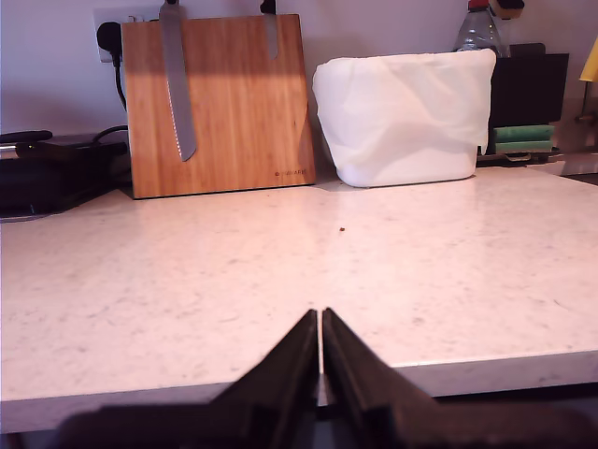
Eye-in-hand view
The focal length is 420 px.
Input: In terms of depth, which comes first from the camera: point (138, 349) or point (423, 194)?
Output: Should be point (138, 349).
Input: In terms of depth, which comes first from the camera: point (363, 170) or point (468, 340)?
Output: Should be point (468, 340).
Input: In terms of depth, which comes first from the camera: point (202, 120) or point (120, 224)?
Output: Should be point (120, 224).
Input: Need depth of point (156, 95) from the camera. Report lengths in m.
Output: 0.632 m or so.
